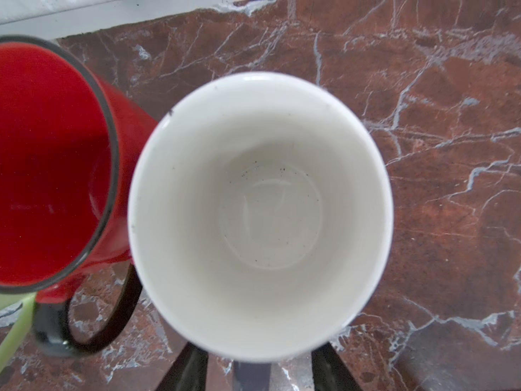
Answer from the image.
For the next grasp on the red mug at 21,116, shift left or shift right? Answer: left
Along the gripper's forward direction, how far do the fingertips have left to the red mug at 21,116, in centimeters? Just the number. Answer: 5.9
